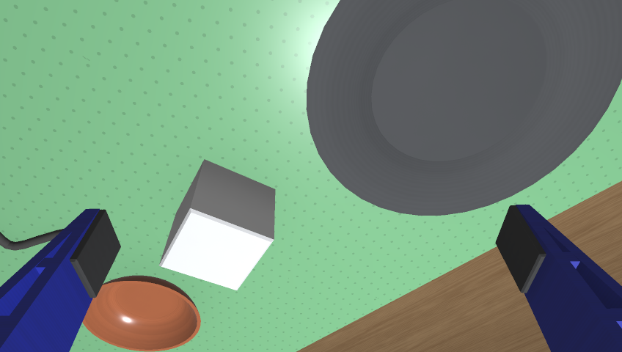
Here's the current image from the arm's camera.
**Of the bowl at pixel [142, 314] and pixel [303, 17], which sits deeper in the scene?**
bowl at pixel [142, 314]

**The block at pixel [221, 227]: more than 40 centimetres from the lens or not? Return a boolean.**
False

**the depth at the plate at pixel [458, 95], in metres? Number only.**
0.25

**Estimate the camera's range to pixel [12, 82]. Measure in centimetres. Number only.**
24

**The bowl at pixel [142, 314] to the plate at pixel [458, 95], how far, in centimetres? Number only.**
32

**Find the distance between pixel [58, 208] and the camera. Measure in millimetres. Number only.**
291

